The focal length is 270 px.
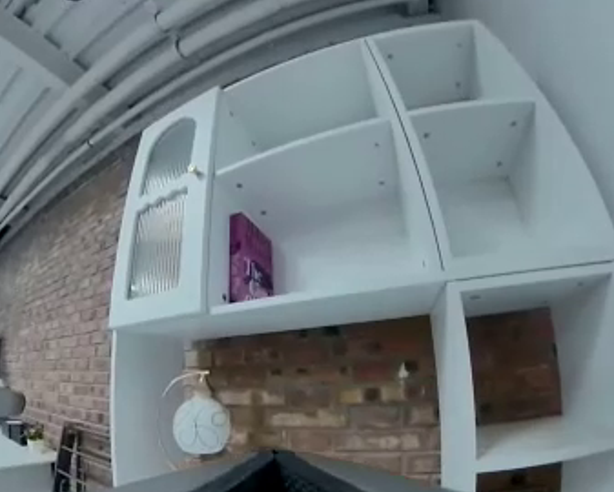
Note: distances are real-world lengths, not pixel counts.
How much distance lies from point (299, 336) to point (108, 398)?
909mm

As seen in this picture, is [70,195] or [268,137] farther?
[70,195]

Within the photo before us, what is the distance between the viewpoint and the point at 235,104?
0.82 meters

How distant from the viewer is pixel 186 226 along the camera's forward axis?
574 mm

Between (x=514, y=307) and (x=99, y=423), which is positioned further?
(x=99, y=423)

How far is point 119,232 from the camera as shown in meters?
1.24

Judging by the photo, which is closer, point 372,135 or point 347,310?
point 347,310

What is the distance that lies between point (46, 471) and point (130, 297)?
1.21 m

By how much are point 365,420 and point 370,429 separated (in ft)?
0.09

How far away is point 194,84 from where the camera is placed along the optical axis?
1.42 metres

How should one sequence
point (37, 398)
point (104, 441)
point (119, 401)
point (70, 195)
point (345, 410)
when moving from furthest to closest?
point (70, 195)
point (37, 398)
point (104, 441)
point (345, 410)
point (119, 401)

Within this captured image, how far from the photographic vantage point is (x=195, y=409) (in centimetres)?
49.7

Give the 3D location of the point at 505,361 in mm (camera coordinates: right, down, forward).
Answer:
(489, 248, 557)

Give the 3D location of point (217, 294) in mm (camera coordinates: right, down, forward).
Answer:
(-181, 93, 535)

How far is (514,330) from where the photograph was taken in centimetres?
58.1

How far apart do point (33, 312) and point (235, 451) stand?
184.0 cm

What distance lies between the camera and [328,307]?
1.609ft

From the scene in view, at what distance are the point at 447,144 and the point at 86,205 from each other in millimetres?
1932

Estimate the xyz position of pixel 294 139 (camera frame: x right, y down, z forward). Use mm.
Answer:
(-39, -367, 964)

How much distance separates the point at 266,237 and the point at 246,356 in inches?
14.08

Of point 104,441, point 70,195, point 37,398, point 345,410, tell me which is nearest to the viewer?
point 345,410

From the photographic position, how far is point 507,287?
362 millimetres

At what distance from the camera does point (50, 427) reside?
0.92 m
